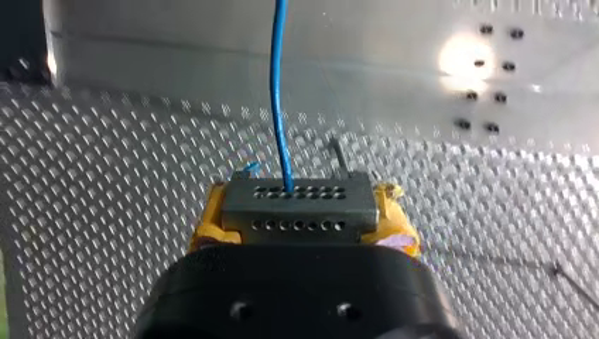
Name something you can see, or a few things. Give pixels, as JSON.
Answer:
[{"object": "grey connector", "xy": [298, 205]}]

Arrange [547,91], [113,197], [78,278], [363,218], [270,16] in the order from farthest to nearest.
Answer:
[78,278] > [113,197] > [547,91] > [270,16] > [363,218]

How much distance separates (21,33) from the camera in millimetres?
402

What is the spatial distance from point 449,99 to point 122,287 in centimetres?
43.0

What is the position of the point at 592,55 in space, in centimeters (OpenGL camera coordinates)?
(29.0, 11.7, -41.7)

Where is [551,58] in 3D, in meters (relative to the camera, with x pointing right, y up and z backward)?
(0.249, 0.114, -0.418)

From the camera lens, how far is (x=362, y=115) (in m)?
0.437

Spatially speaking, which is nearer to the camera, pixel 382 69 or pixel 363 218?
pixel 363 218

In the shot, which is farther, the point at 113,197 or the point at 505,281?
the point at 505,281

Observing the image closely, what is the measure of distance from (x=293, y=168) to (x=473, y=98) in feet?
0.654

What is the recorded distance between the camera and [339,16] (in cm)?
40.3

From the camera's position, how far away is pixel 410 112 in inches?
17.18

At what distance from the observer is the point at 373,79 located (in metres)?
0.425

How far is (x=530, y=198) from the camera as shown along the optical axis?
1.546ft

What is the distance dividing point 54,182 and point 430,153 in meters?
0.408

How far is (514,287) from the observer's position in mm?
511

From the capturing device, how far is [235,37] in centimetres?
40.9

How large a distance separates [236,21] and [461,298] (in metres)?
0.408
